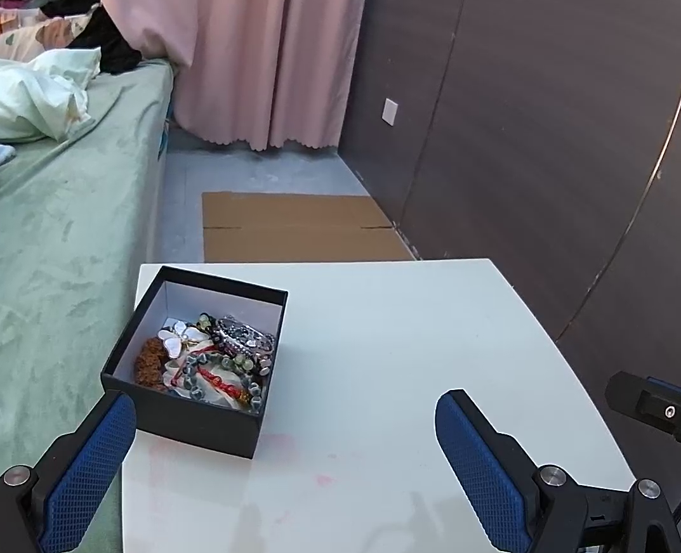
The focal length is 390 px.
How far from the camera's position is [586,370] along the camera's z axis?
680 mm

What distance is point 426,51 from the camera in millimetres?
1123

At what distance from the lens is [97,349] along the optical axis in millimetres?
277

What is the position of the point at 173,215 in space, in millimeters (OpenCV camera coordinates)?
(-553, -208, 1210)

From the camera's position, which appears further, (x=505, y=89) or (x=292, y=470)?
(x=505, y=89)

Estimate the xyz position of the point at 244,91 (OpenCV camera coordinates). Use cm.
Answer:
(-37.8, -77.8, 146.8)

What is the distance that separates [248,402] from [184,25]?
4.856 feet

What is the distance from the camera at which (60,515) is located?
0.05 m

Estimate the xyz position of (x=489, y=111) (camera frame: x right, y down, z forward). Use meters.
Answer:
(0.405, -0.429, 0.918)

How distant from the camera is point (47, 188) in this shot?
1.438ft

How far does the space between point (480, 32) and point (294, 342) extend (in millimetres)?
1014

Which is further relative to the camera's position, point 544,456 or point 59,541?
point 544,456

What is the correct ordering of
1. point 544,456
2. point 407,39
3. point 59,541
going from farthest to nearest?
point 407,39
point 544,456
point 59,541

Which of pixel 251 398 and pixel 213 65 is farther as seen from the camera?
pixel 213 65

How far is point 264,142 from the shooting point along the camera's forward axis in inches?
63.49

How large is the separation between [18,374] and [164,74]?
3.881 feet

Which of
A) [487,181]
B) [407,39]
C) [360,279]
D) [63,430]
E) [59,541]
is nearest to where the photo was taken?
[59,541]

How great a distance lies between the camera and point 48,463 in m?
0.06

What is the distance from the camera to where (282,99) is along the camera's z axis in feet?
4.99

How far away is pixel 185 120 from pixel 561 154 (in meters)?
1.44

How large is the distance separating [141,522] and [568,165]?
89.5 centimetres

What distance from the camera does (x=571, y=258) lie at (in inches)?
28.55

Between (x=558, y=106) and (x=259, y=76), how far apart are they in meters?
1.15
